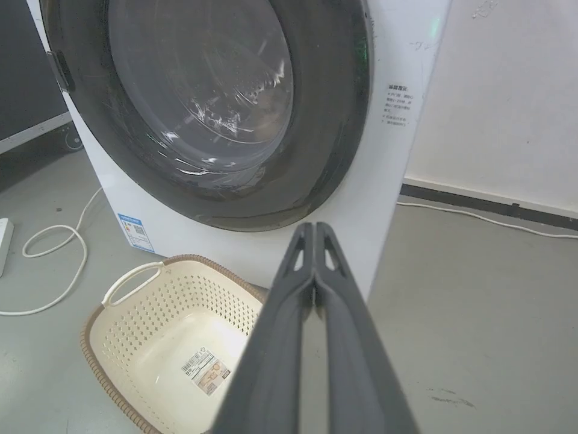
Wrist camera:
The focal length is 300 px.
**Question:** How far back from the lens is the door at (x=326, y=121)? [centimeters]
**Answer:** About 33.5 centimeters.

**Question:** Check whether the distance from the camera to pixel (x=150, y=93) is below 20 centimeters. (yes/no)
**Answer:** No.

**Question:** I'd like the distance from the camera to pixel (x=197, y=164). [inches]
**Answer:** About 20.4 inches.

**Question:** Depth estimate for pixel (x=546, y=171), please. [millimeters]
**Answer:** About 781 millimeters.

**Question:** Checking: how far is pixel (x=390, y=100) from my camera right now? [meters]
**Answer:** About 0.337 meters.

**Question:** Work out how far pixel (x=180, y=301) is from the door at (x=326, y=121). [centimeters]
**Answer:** About 49.7 centimeters.

